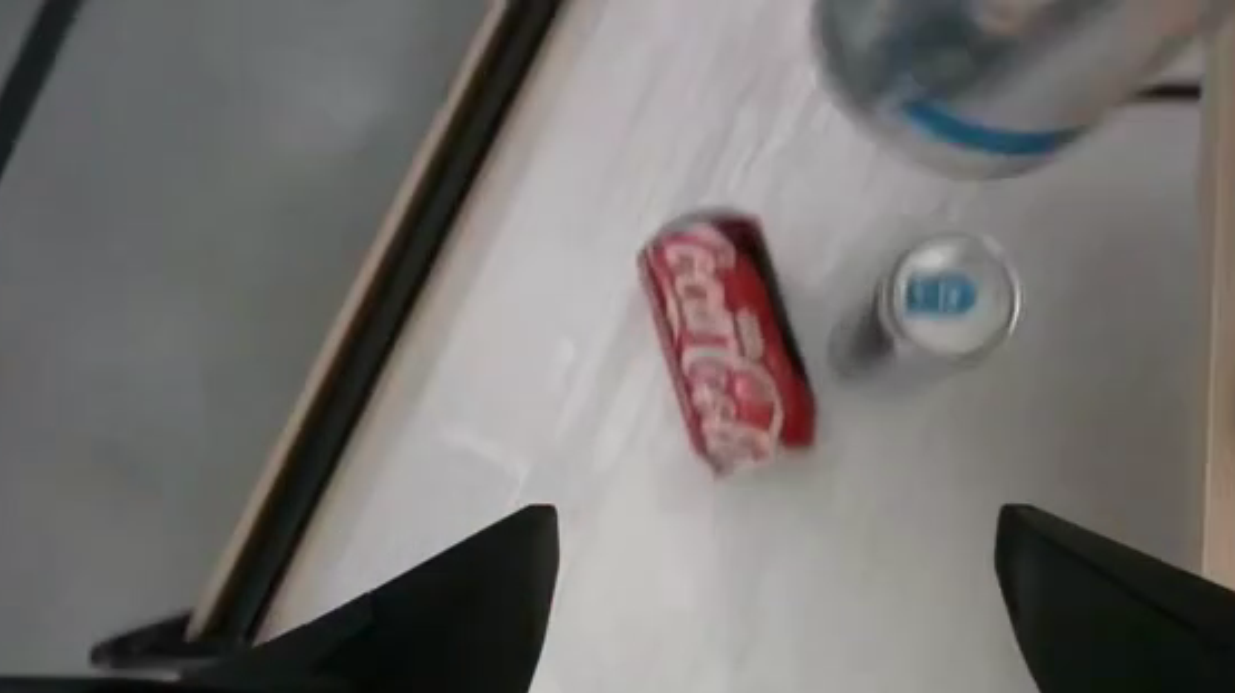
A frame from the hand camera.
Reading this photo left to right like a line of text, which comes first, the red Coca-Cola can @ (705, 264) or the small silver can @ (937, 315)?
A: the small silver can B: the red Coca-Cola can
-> B
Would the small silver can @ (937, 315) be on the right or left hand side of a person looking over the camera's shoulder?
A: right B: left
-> A
